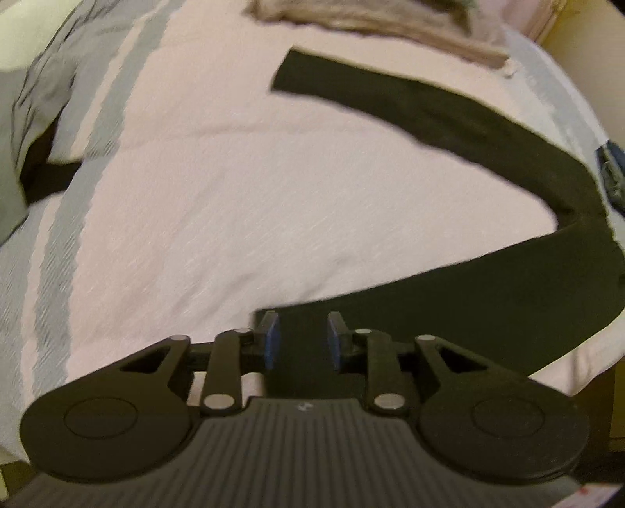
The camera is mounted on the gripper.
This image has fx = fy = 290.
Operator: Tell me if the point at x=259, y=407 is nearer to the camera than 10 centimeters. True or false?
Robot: true
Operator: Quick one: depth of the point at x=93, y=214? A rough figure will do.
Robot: 30 centimeters
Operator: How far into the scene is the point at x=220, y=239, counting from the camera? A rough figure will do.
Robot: 32 centimeters
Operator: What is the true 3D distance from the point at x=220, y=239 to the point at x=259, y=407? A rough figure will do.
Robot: 28 centimeters
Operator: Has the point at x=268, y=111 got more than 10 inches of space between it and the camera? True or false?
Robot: true
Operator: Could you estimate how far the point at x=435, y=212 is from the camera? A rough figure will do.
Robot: 38 centimeters
